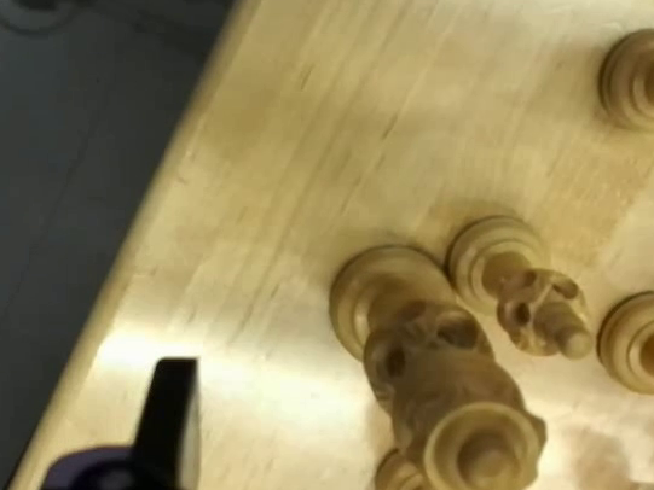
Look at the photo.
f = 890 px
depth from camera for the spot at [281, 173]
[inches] ~10.0 inches
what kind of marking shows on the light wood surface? It has fine wood grain with a few short dark streaks.
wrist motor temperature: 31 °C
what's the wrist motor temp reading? The wrist motor is reading 31 °C.
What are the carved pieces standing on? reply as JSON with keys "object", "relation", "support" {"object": "carved pieces", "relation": "on", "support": "wooden surface"}
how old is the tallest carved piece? Can't tell from the photo.
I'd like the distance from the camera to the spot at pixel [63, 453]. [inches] ~10.6 inches
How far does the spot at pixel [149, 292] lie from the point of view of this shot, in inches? ~10.2 inches
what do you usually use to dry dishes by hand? A dish towel
